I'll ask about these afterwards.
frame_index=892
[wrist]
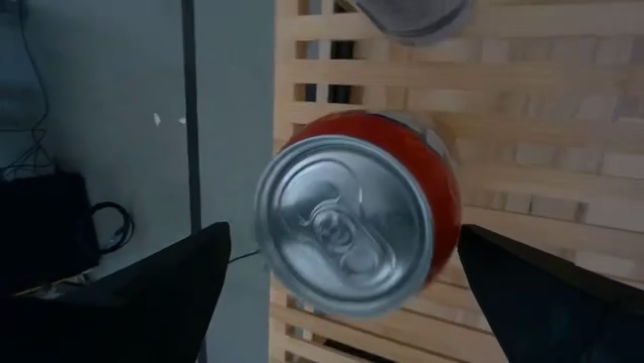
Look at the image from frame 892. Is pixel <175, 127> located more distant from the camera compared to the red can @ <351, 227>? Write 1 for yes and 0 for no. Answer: 1
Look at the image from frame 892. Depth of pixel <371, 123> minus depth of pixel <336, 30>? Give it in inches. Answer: -4.4 inches.
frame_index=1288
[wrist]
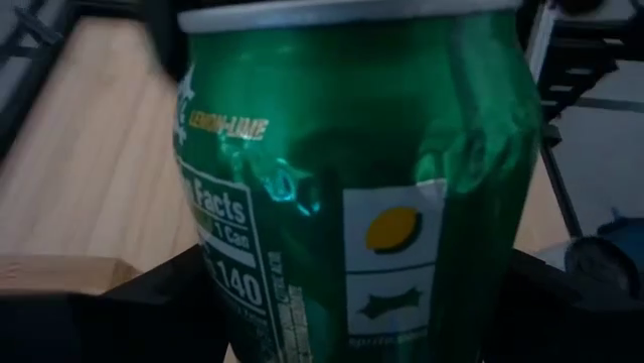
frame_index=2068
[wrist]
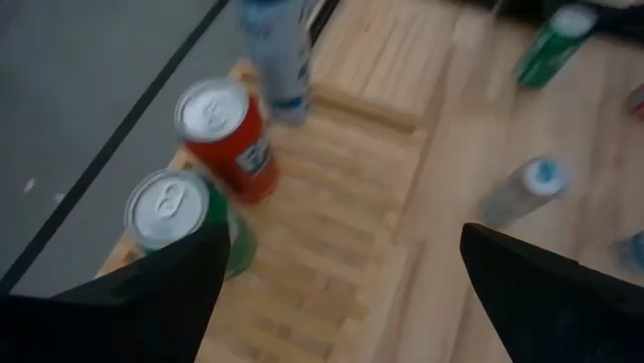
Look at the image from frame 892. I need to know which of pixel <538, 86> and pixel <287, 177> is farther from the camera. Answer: Probably pixel <538, 86>.
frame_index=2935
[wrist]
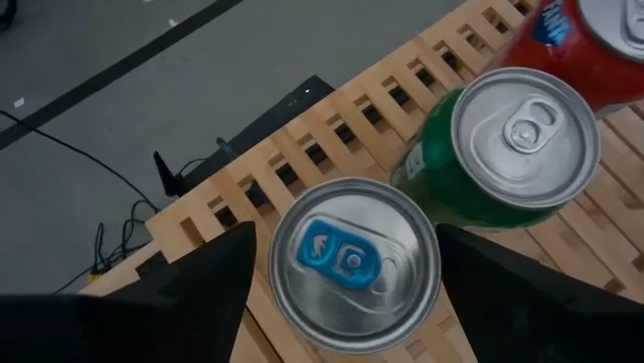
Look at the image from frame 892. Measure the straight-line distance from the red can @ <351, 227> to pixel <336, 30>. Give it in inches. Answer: That's roughly 6.2 inches.
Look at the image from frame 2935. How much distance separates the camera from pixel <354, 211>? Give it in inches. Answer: It's about 4.0 inches away.
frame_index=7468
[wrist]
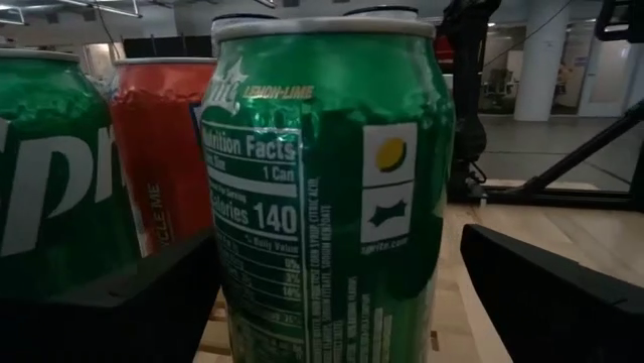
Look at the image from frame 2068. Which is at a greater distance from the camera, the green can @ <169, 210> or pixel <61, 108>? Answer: Pixel <61, 108>.
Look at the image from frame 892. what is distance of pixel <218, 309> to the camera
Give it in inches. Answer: Somewhere near 67.9 inches.
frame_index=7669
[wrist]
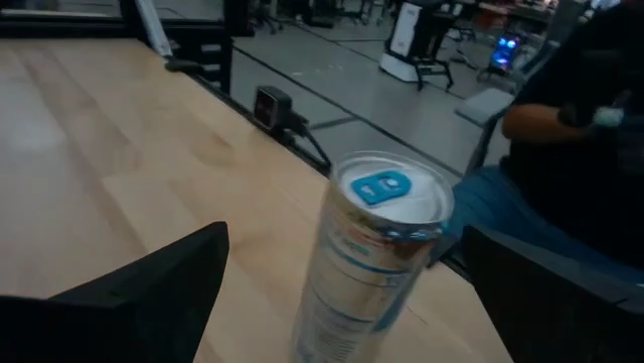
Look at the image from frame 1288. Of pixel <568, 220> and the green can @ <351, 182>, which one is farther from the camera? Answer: Looks like pixel <568, 220>.
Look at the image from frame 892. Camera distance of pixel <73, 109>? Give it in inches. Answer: Approximately 73.3 inches.
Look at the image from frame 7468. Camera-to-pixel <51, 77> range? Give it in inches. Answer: Maybe 4.1 inches.
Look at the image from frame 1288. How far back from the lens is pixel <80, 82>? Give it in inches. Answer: Around 18.5 inches.
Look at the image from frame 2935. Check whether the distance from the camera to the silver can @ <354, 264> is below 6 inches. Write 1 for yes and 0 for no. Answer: 1
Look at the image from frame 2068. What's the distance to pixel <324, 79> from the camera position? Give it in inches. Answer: The depth is 24.2 inches.
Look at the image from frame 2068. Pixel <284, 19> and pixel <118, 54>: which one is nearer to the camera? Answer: Pixel <284, 19>, I think.
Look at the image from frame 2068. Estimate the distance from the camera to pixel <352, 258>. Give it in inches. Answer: It's 12.4 inches away.
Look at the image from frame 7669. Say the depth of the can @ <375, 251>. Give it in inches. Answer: 5.2 inches or so.
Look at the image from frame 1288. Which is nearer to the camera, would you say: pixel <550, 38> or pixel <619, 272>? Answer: It's pixel <619, 272>.
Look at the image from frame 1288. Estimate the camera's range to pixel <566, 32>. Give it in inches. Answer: Looks like 23.4 inches.
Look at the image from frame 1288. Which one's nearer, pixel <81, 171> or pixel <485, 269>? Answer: I'd say pixel <485, 269>.
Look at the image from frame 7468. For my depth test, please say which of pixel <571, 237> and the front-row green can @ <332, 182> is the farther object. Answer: Pixel <571, 237> is deeper.
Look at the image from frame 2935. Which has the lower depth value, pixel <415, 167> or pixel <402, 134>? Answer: Pixel <415, 167>.
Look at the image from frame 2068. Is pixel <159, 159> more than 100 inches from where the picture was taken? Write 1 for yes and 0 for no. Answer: 0
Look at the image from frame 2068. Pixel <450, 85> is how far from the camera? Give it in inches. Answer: About 23.6 inches from the camera.
